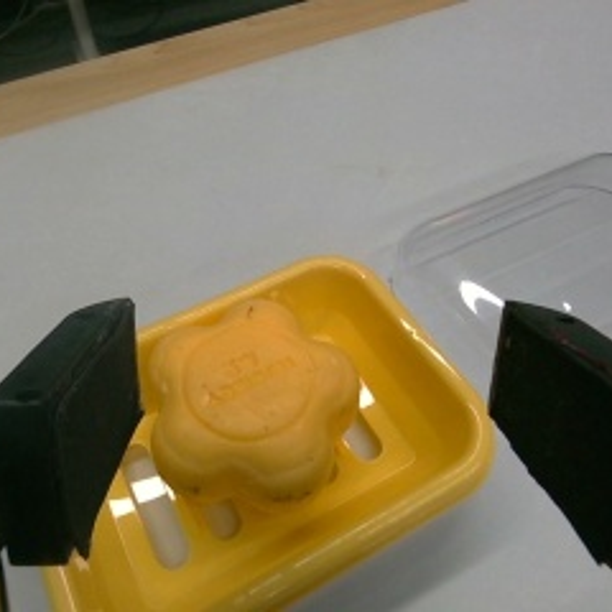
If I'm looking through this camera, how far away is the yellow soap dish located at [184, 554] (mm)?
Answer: 168 mm
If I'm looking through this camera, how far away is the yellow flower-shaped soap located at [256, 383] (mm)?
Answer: 156 mm
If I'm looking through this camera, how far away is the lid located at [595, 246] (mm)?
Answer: 247 mm
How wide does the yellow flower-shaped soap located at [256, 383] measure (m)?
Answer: 0.055 m
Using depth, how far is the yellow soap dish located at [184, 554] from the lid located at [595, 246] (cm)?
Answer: 21.7 cm
